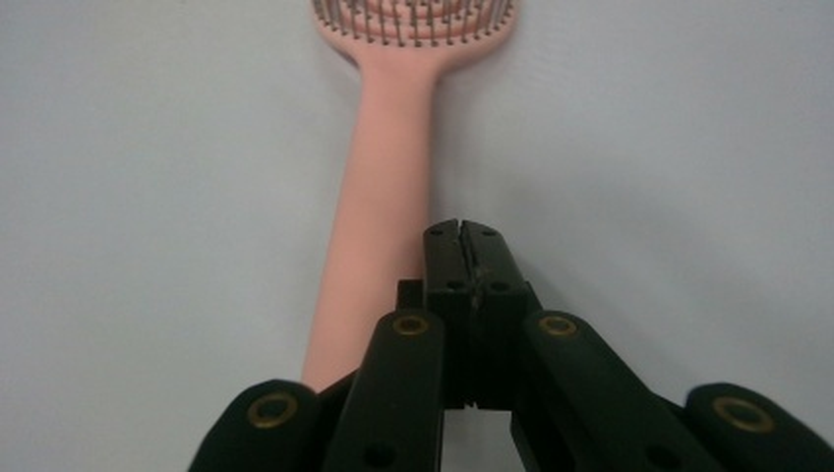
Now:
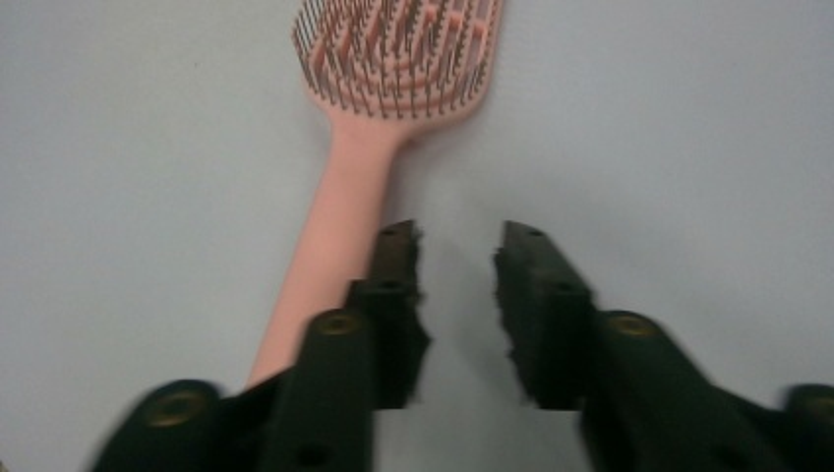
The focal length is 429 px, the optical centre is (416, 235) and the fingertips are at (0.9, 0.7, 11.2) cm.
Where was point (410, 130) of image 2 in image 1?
[447, 58]
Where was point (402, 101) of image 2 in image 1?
[432, 29]
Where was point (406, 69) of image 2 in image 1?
out of view
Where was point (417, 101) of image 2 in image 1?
[449, 28]
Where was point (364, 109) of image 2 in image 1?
[393, 40]
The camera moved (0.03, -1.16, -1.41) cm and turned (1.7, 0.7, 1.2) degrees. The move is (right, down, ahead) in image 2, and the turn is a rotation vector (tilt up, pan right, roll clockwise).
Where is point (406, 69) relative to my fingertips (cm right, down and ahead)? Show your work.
Match in image 1: out of view, so can't triangulate
Depth ≈ 15.3 cm
Right of the camera = (x - centre x) * depth / focal length = (406 - 416) * 15.3 / 429 = -0.4 cm
Down from the camera = (y - centre y) * depth / focal length = (69 - 235) * 15.3 / 429 = -5.9 cm
From the fingertips = (right, down, depth) - fingertips = (-0.4, -5.9, 15.3) - (0.9, 0.7, 11.2) = (-1.3, -6.6, 4.1) cm
Is that point where the fingertips would close? no
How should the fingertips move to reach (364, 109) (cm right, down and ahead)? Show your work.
Match in image 1: (393, 40)
Lens distortion: small
With the camera's turn undone = (393, 40) rotated by (-1.7, -0.7, -1.2) degrees = (384, 56)
Shift in y = 56 - 109 = -53 px
Pixels from centre = 56 - 235 = -179 px
Depth = (focal length * move down - pixels from centre * move ahead) / shift = (429 * (-1.16) - (-179) * (-1.41)) / (-53) = (-497.64 - 252.39) / (-53) = -750.03 / (-53) = 14.2 cm
Right of the camera = (x - centre x) * depth / focal length = (364 - 416) * 14.2 / 429 = -1.7 cm
Down from the camera = (y - centre y) * depth / focal length = (109 - 235) * 14.2 / 429 = -4.2 cm
From the fingertips = (right, down, depth) - fingertips = (-1.7, -4.2, 14.2) - (0.9, 0.7, 11.2) = (-2.6, -4.9, 3.0) cm
Is that point where the fingertips would close? no
